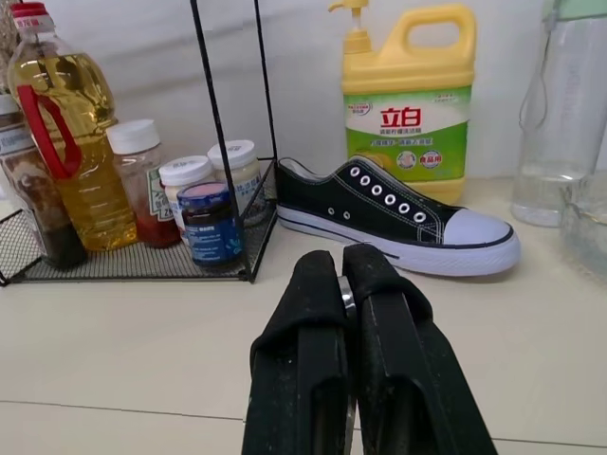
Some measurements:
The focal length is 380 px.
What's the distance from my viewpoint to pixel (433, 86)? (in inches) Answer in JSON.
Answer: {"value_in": 16}
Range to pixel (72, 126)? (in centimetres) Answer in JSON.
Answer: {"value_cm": 40}
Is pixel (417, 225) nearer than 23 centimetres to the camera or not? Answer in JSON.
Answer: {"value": false}
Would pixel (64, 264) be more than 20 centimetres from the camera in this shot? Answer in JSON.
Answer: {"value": true}
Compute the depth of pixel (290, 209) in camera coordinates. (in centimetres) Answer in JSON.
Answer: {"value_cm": 45}
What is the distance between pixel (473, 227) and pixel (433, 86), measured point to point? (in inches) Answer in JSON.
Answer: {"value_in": 6}
